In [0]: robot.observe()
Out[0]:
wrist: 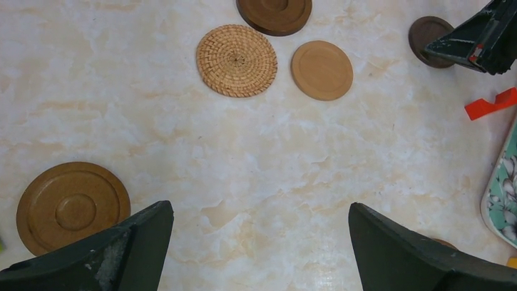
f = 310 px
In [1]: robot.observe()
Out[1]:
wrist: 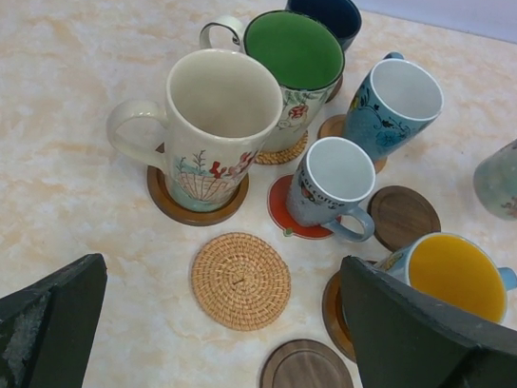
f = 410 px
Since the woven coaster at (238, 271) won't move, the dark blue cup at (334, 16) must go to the left in the image to meet it.
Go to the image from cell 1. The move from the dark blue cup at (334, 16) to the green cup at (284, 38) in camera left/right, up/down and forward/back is 72 millimeters to the left, 56 millimeters down and 67 millimeters back.
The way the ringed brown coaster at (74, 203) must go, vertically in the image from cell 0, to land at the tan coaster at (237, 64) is up.
